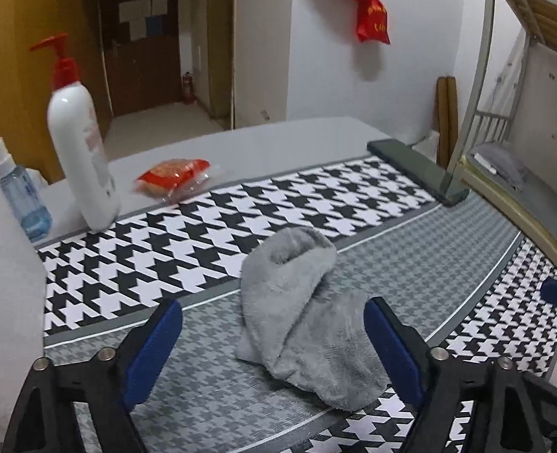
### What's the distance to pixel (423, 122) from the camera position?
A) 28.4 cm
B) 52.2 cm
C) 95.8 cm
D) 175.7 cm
D

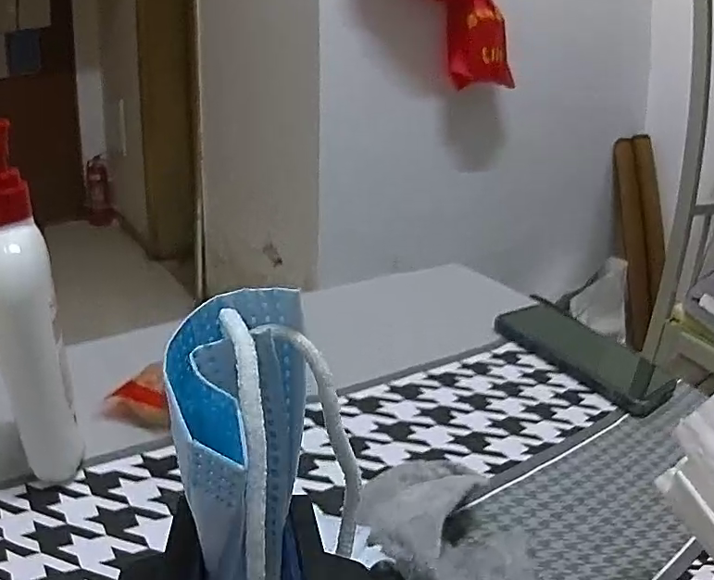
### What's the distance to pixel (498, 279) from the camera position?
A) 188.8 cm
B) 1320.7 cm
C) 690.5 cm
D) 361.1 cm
A

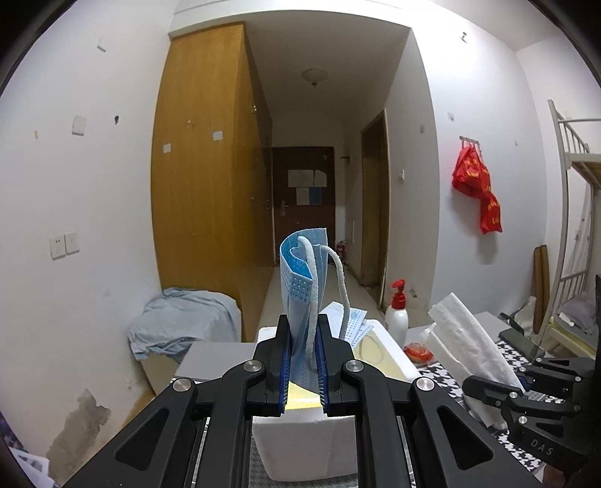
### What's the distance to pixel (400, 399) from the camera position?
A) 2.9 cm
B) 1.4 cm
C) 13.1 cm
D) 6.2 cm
D

